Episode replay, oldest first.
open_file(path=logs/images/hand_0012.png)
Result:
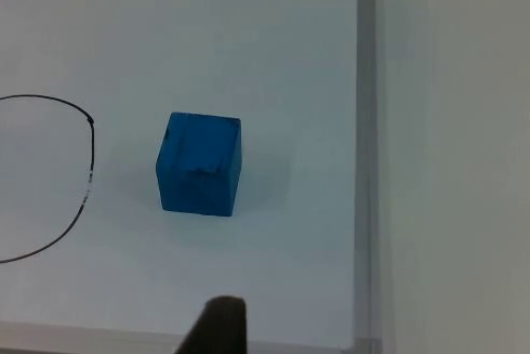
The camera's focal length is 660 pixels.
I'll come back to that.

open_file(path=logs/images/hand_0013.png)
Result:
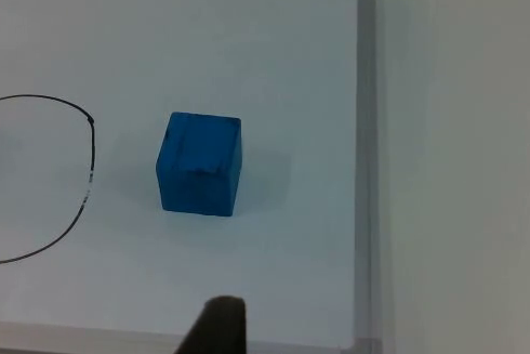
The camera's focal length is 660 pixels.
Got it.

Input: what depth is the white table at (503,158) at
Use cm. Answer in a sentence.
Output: I'd say 50.0 cm.
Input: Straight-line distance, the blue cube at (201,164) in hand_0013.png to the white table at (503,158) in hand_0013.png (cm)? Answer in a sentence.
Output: It's about 23.3 cm.
